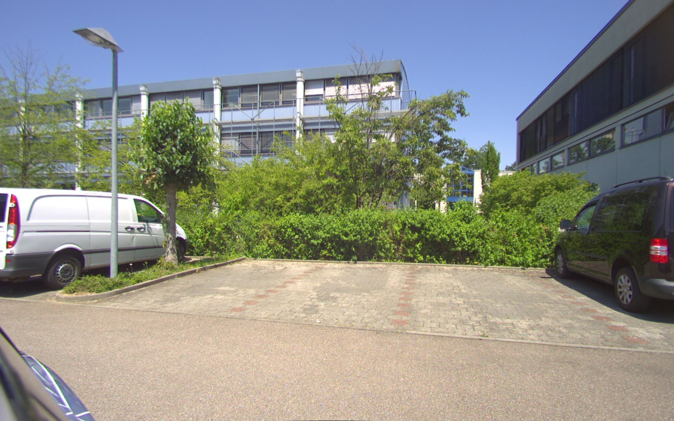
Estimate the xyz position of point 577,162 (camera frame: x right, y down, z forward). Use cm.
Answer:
(1291, -240, 1836)

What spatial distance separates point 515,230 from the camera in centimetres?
895

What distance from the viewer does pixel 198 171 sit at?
852 centimetres

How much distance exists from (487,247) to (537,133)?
2184cm

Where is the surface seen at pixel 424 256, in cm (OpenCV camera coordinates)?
(245, 122, 928)

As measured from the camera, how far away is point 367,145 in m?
10.6

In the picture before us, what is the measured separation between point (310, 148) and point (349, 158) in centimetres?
147

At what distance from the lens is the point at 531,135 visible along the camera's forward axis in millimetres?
26757

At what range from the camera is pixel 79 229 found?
6.98 m

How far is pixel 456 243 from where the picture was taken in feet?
29.7

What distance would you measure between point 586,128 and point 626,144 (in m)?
3.30

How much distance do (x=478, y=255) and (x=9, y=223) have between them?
983 cm

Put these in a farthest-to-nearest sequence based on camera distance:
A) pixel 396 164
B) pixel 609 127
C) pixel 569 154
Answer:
pixel 569 154 → pixel 609 127 → pixel 396 164

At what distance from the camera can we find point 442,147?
1269 centimetres

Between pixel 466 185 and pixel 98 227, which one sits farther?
pixel 466 185

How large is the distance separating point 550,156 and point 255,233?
2096 centimetres

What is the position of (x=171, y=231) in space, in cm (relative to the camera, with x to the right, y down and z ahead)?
(-365, 48, 800)

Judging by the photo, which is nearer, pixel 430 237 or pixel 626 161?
pixel 430 237

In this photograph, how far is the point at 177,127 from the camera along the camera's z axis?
781 cm

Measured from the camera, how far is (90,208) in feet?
23.9

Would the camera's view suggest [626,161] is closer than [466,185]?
No

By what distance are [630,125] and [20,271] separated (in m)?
19.9

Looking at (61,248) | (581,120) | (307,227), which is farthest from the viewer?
(581,120)
